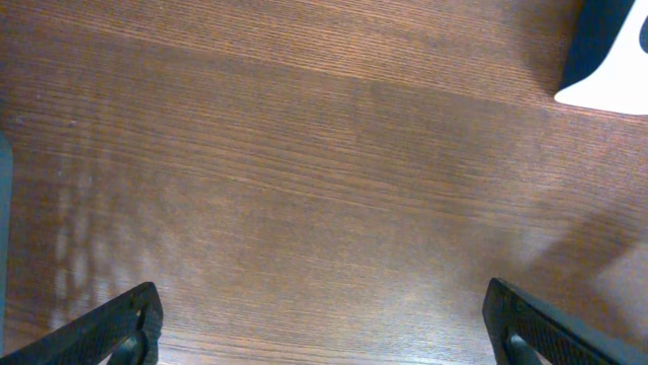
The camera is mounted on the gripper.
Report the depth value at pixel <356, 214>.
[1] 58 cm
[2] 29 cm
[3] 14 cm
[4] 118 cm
[2]

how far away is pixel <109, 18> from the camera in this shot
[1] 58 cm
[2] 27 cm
[2]

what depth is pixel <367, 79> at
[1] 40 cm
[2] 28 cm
[2]

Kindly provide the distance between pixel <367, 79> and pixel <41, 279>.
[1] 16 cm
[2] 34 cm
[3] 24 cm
[2]

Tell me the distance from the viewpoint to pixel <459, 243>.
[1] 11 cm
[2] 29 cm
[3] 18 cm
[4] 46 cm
[2]

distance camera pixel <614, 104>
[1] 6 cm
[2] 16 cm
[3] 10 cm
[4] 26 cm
[4]

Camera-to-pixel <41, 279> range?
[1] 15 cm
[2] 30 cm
[2]

